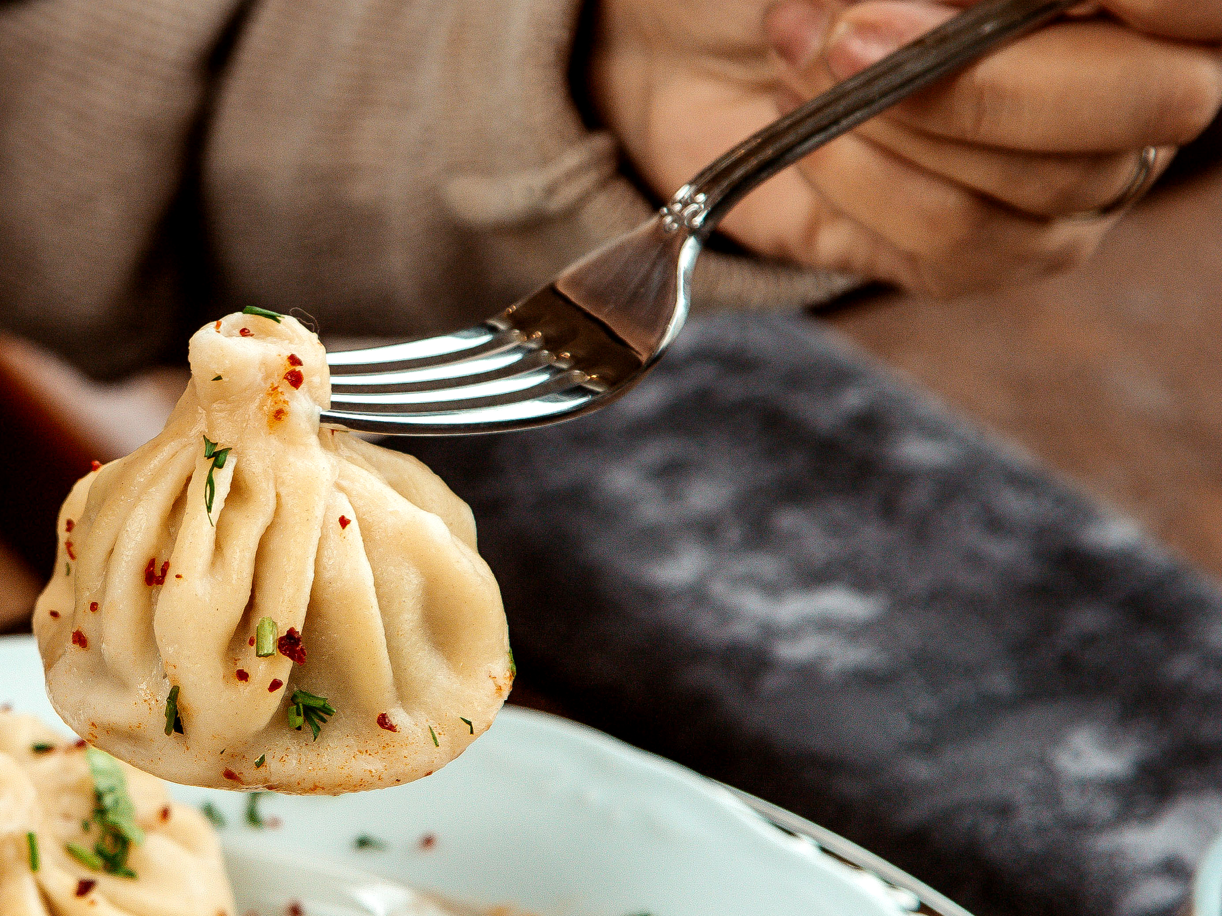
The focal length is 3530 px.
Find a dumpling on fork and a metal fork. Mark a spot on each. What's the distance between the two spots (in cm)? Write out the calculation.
Dumpling on fork: pixel (269, 587), depth ≈ 51.6 cm
Metal fork: pixel (644, 267), depth ≈ 56.0 cm
Gap in the image plane ≈ 8.0 cm
Depth gap = 56.0 - 51.6 = 4.4 cm
Total distance = √(gap in the image plane² + depth gap²) = √(8.0² + 4.4²) = 9.1 cm
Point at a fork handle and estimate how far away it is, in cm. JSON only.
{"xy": [868, 97], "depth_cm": 55.8}
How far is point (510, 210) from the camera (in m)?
0.67
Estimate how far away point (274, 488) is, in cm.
51.8
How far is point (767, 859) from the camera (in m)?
0.60
